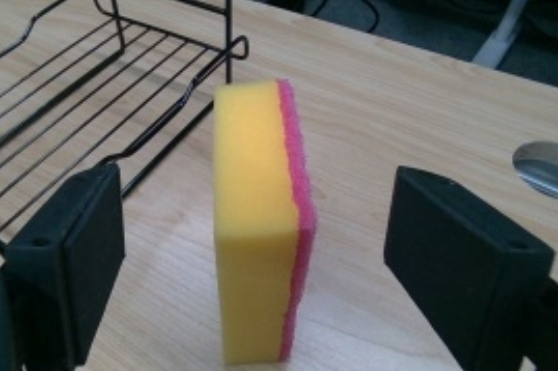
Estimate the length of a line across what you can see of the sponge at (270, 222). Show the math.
Physical size ≈ 2.9 cm
Edge pixels: (214, 222), (316, 222)
Apparent size = 316 - 214 = 102 px
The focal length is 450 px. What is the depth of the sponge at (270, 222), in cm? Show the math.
Distance from the camera = focal length · physical size / apparent size = 450 · 2.9 / 102 = 12.8 cm
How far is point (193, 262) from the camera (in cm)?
24.6
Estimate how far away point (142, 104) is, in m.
0.34
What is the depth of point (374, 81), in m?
0.34
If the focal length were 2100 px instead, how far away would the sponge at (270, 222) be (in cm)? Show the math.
Distance from the camera = focal length · physical size / apparent size = 2100 · 2.9 / 102 = 59.7 cm
